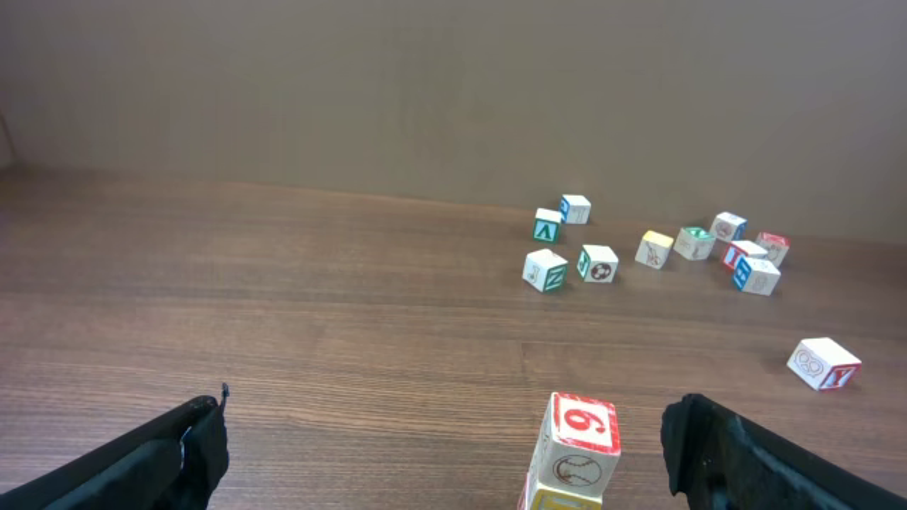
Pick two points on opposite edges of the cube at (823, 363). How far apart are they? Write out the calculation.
Actual span ≈ 4.2 cm
Edges: (807, 384), (837, 345)
Span in the image = √((837 − 807)² + (384 − 345)²) = 49 px
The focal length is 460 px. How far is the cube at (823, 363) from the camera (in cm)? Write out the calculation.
Depth = focal length × actual span ÷ span in the image = 460 × 4.2 ÷ 49 = 39.4 cm
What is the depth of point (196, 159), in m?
0.60
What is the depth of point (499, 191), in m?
0.62
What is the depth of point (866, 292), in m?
0.54
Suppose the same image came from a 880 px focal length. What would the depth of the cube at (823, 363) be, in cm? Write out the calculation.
Depth = focal length × actual span ÷ span in the image = 880 × 4.2 ÷ 49 = 75.4 cm
